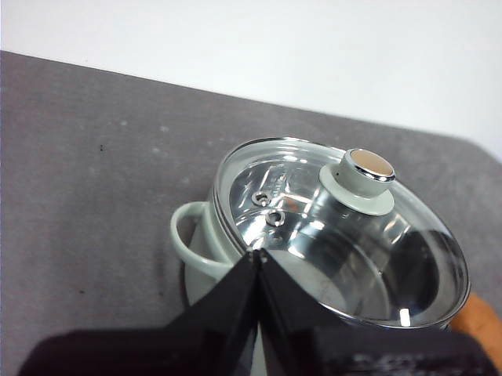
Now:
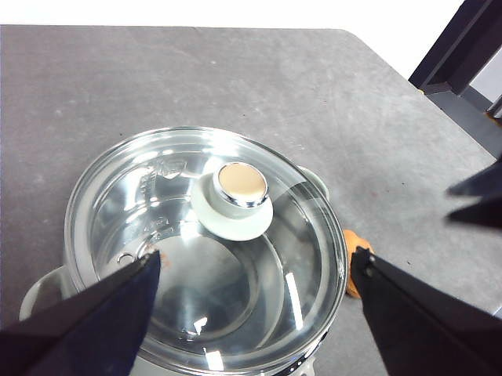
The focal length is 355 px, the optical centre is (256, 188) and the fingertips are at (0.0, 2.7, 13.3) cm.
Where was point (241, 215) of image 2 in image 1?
[366, 190]
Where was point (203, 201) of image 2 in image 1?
[332, 180]
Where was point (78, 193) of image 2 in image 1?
[230, 159]
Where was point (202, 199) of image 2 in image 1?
[331, 178]
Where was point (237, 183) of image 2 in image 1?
[366, 162]
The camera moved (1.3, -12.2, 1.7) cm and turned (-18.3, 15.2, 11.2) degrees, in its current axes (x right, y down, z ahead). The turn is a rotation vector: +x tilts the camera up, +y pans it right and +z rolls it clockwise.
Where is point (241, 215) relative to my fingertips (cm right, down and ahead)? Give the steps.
In image 1: (366, 190)
Lens distortion: small
Corrected for the turn = (366, 190) rotated by (18.3, -15.2, -11.2) degrees = (259, 62)
Parallax in y = 62 - 215 = -153 px
Pixels from centre = 62 - 188 = -126 px
Depth = (focal length * move down - pixels from centre * move ahead) / parallax = (355 * (-12.2) - (-126) * 1.7) / (-153) = (-4331 - (-214.2)) / (-153) = -4116.8 / (-153) = 26.9 cm
Right of the camera = (x - centre x) * depth / focal length = (241 - 256) * 26.9 / 355 = -1.1 cm
Down from the camera = (y - centre y) * depth / focal length = (215 - 188) * 26.9 / 355 = 2.0 cm
Offset = (right, down, depth) - fingertips = (-1.1, 2.0, 26.9) - (0.0, 2.7, 13.3) = (-1.1, -0.7, 13.6) cm
Between the fingers? no
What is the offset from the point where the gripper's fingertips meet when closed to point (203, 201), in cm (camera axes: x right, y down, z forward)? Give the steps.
In image 1: (332, 180)
Lens distortion: small
Corrected for the turn = (332, 180) rotated by (18.3, -15.2, -11.2) degrees = (224, 57)
Parallax in y = 57 - 201 = -144 px
Pixels from centre = 57 - 188 = -131 px
Depth = (focal length * move down - pixels from centre * move ahead) / parallax = (355 * (-12.2) - (-131) * 1.7) / (-144) = (-4331 - (-222.7)) / (-144) = -4108.3 / (-144) = 28.5 cm
Right of the camera = (x - centre x) * depth / focal length = (203 - 256) * 28.5 / 355 = -4.3 cm
Down from the camera = (y - centre y) * depth / focal length = (201 - 188) * 28.5 / 355 = 1.0 cm
Offset = (right, down, depth) - fingertips = (-4.3, 1.0, 28.5) - (0.0, 2.7, 13.3) = (-4.3, -1.7, 15.2) cm
Between the fingers? no
